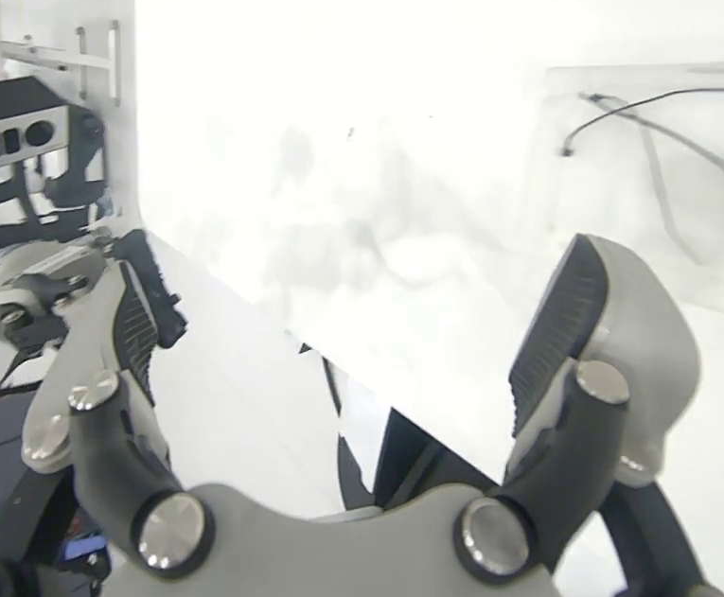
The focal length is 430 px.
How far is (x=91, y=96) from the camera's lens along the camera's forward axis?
256.7cm

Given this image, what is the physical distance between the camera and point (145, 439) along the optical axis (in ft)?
0.258

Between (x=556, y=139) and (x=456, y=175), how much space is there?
0.213 ft

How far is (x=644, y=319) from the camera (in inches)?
3.27

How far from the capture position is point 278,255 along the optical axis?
0.431 metres

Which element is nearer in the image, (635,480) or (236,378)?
(635,480)

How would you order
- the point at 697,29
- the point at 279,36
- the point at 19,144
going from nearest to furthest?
the point at 697,29 < the point at 19,144 < the point at 279,36

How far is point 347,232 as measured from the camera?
0.357 m

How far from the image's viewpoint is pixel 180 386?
2.461 m

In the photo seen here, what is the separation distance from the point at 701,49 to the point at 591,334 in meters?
0.186

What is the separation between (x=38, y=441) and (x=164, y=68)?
59.8 centimetres

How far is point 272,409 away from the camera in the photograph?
180.4 centimetres

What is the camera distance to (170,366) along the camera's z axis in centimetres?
252.4

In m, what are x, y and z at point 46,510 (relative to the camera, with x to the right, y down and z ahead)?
(-0.053, 0.035, 0.074)

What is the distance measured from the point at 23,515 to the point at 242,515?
0.131 feet

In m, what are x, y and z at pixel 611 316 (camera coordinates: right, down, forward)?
(0.046, 0.002, 0.083)

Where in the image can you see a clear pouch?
[708, 202]

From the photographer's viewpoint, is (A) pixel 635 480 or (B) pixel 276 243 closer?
(A) pixel 635 480
